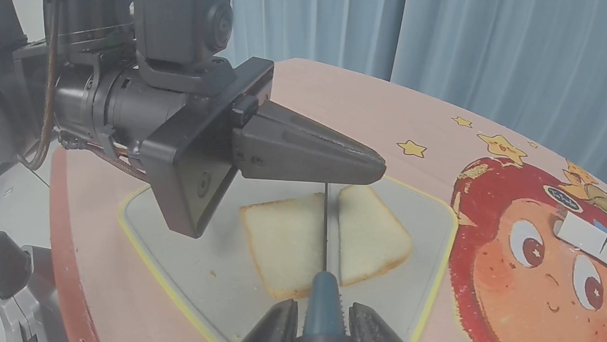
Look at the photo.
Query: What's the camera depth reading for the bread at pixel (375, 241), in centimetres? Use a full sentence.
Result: The bread at pixel (375, 241) lies at roughly 16.9 cm from the camera.
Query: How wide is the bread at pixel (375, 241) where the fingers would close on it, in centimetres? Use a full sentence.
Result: For the bread at pixel (375, 241), the width is 5.4 cm.
